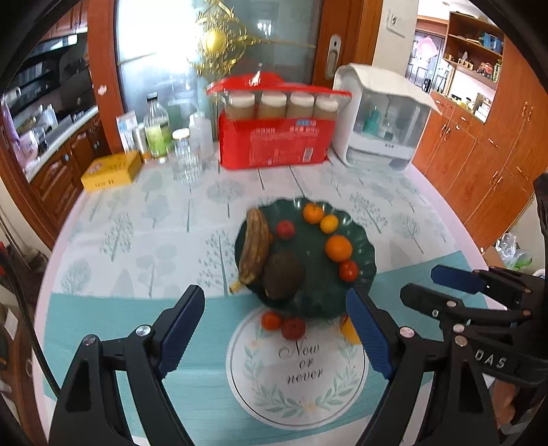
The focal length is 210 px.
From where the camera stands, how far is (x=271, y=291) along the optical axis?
0.903 ft

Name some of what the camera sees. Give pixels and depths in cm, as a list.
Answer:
- round white mat [298, 370]: 24.2 cm

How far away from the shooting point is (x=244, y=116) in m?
0.39

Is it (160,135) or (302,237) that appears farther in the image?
(160,135)

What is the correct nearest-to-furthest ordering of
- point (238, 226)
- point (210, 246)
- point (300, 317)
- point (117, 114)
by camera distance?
point (300, 317) < point (210, 246) < point (238, 226) < point (117, 114)

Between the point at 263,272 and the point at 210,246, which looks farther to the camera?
the point at 210,246

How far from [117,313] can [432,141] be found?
2492mm

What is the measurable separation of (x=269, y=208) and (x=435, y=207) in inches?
20.29

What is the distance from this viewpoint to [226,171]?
0.51 metres

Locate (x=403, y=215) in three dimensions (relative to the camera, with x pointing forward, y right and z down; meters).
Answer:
(0.458, 0.332, -0.043)

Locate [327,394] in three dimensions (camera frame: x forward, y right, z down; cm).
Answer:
(21.8, 7.5, 22.1)

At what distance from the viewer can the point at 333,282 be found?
1.077 feet

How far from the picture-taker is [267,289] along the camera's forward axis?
10.99 inches

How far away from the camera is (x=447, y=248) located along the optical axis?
39.9cm

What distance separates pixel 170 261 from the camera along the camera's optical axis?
1.093 ft

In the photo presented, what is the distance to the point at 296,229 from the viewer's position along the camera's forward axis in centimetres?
39.2

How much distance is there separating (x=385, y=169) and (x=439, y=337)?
19.83 inches

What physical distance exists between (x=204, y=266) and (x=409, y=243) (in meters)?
0.42
